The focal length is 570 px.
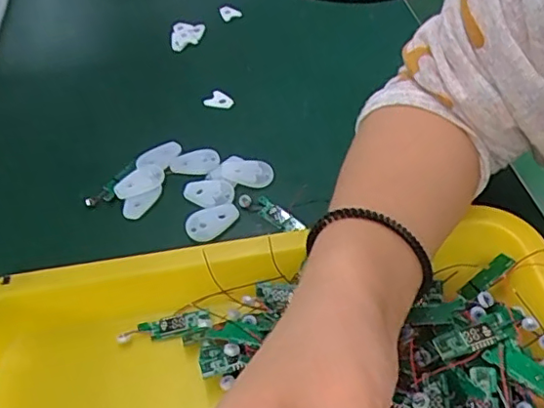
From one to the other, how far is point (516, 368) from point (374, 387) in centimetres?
13.1

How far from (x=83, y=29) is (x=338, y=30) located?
29.4cm

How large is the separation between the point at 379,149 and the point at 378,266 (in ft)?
0.30

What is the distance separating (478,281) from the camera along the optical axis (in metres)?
0.31

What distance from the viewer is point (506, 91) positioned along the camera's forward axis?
0.28 meters

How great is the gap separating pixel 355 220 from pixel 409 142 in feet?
0.26

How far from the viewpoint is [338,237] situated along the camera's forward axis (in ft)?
0.74

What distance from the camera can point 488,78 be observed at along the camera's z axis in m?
0.28

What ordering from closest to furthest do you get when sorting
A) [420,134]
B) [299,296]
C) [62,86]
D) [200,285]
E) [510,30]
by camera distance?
[299,296] < [510,30] < [420,134] < [200,285] < [62,86]

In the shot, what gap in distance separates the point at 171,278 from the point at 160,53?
288 mm

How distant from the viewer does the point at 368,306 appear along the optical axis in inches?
7.74

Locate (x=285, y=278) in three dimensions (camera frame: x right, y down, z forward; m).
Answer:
(0.008, 0.042, 0.319)

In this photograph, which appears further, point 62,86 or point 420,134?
point 62,86

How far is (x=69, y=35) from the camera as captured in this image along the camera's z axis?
66.7 cm

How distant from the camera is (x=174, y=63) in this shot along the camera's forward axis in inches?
21.53

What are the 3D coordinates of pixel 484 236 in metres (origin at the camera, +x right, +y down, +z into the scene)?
(0.122, 0.019, 0.322)

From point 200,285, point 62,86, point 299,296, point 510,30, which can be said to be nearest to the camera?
point 299,296

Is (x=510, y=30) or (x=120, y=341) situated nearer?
(x=510, y=30)

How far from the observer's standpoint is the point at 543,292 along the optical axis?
11.13 inches

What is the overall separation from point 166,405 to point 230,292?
7.0 centimetres

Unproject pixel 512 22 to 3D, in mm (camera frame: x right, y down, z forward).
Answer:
(113, -85, 263)

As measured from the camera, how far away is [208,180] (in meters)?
0.40

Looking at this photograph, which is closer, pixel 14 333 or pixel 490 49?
pixel 490 49
